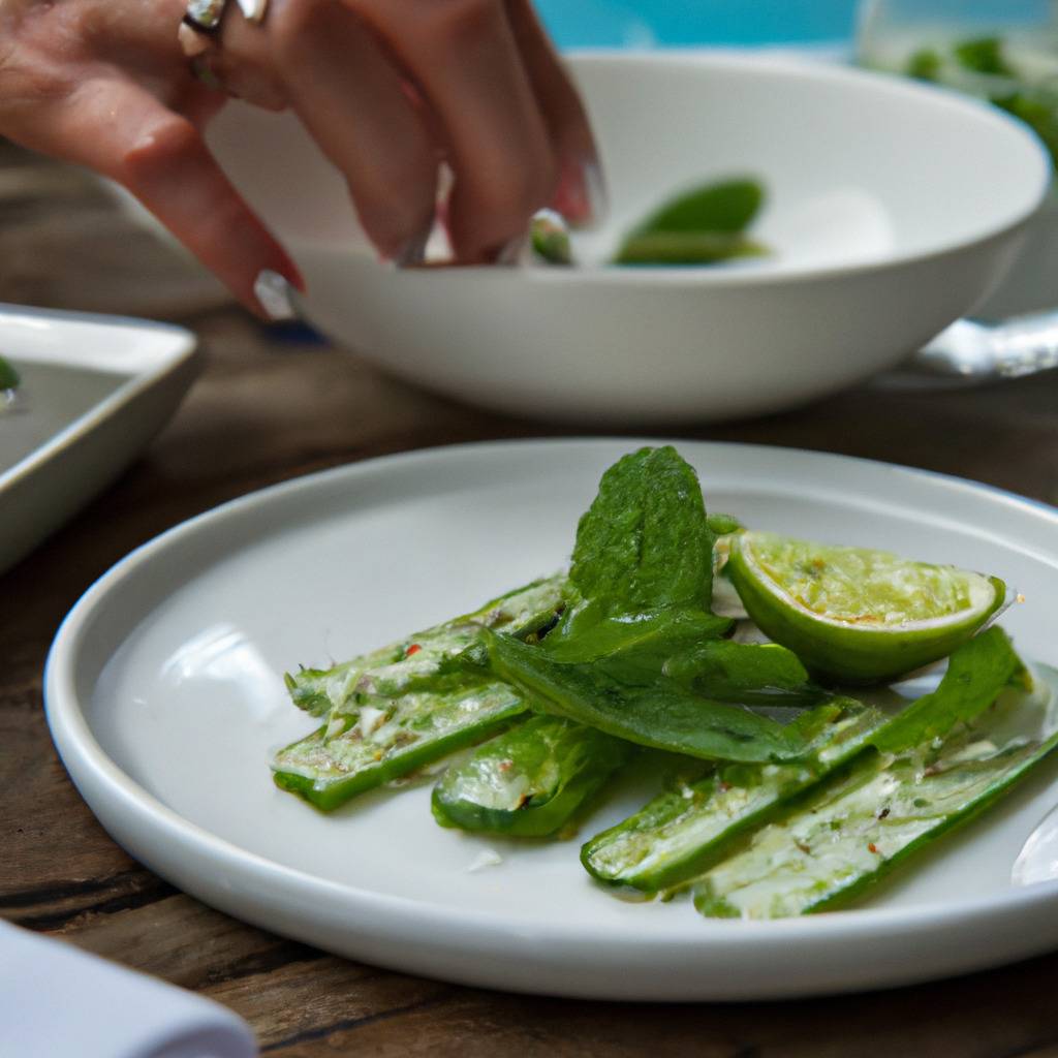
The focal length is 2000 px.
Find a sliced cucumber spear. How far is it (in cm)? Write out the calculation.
Location: (772, 786)
Opposite edges: (593, 875), (1019, 659)
Apparent size = sqrt((1019 - 593)^2 + (875 - 659)^2) = 478 px
Real size: about 8.1 cm
Depth = focal length * real size / apparent size = 2000 * 8.1 / 478 = 33.9 cm
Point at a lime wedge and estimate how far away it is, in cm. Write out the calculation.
Location: (857, 605)
Opposite edges: (733, 582), (982, 624)
Apparent size = sqrt((982 - 733)^2 + (624 - 582)^2) = 253 px
Real size: about 4.7 cm
Depth = focal length * real size / apparent size = 2000 * 4.7 / 253 = 37.2 cm
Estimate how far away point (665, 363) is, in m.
0.46
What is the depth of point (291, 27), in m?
0.46
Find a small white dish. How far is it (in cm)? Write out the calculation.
Location: (685, 333)
Opposite edges: (310, 288), (1040, 199)
Apparent size = sqrt((1040 - 310)^2 + (288 - 199)^2) = 735 px
Real size: about 18.0 cm
Depth = focal length * real size / apparent size = 2000 * 18.0 / 735 = 49.0 cm
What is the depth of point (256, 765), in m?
0.36
